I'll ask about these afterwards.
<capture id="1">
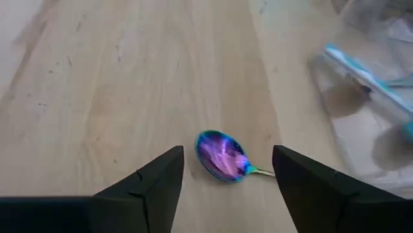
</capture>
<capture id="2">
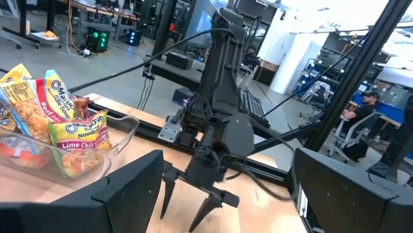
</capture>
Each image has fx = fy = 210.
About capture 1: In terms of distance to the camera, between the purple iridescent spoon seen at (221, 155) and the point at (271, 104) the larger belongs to the point at (271, 104).
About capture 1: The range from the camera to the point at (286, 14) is 0.268 m.
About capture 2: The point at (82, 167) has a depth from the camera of 0.402 m.
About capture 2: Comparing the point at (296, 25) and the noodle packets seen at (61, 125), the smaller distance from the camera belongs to the noodle packets seen at (61, 125).
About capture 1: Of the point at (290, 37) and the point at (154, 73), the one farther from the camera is the point at (290, 37).
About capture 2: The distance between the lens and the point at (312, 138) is 0.601 m.
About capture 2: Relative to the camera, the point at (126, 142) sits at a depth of 0.445 m.
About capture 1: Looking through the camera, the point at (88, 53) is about 0.167 m away.
